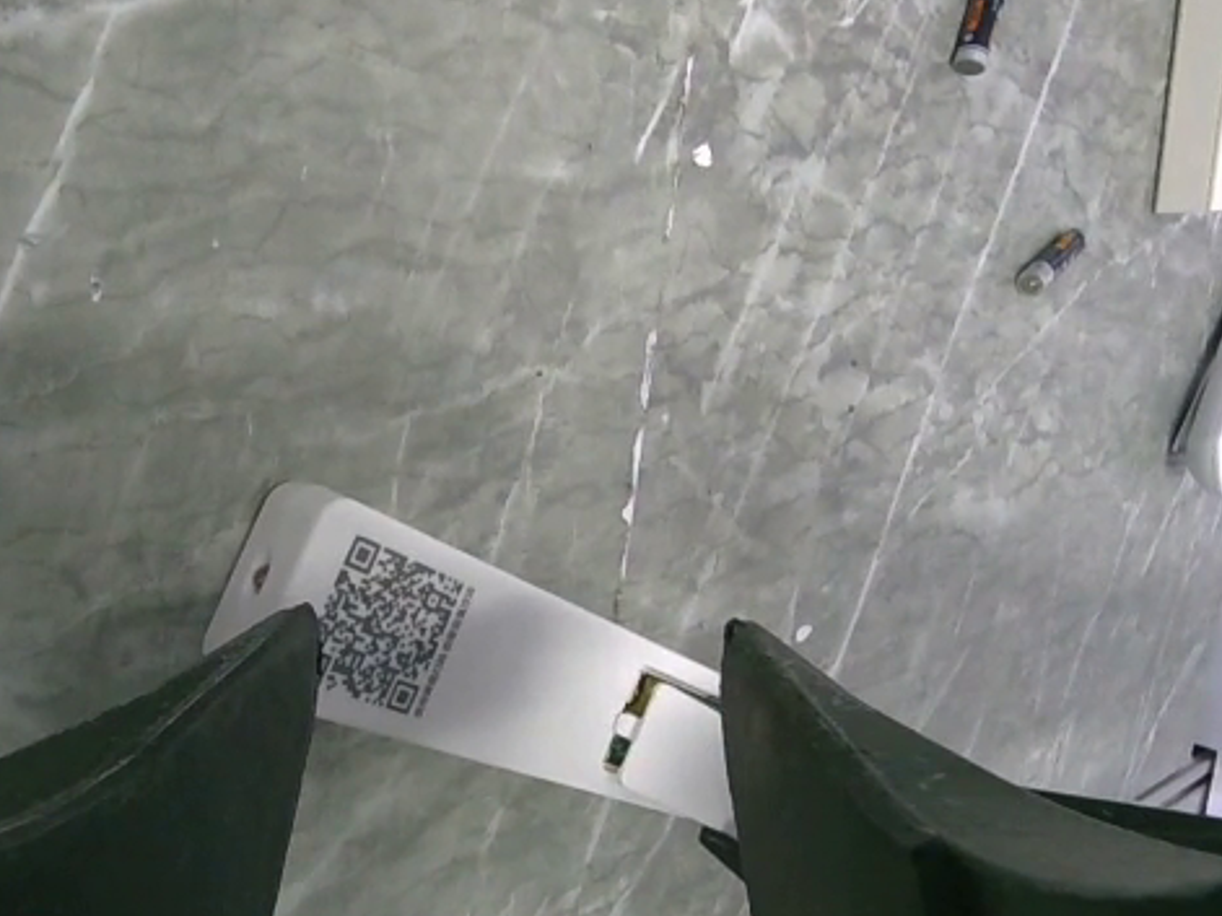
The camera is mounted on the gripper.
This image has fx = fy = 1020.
How much jaw opening does the QR sticker require (mm)? About 24 mm.
Which is more close to camera, the remote control or the QR sticker? Going with the QR sticker.
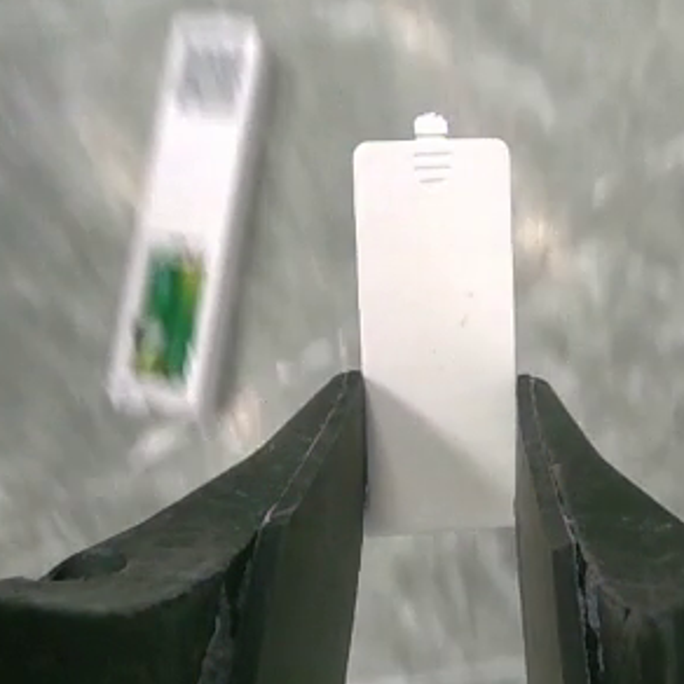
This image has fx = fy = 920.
How much jaw opening does the white bar-shaped remote control near (169,347) require (mm)? About 37 mm.
